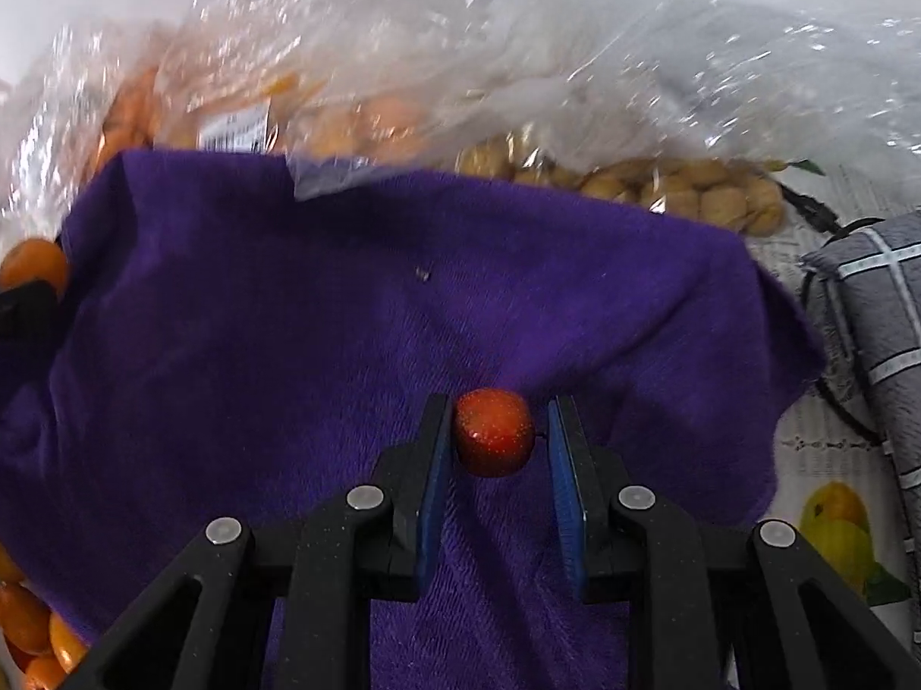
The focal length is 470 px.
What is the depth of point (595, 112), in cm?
14.8
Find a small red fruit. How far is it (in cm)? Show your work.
Pixel: (495, 431)
Endpoints: (486, 388), (502, 477)
Size in the image = √((502 − 486)² + (477 − 388)²) = 90 px
Physical size ≈ 2.4 cm
Depth = focal length × physical size ÷ size in the image = 470 × 2.4 ÷ 90 = 12.5 cm
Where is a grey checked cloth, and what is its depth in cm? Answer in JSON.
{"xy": [901, 305], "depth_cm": 13.4}
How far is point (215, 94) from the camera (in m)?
0.196
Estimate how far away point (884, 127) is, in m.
0.108
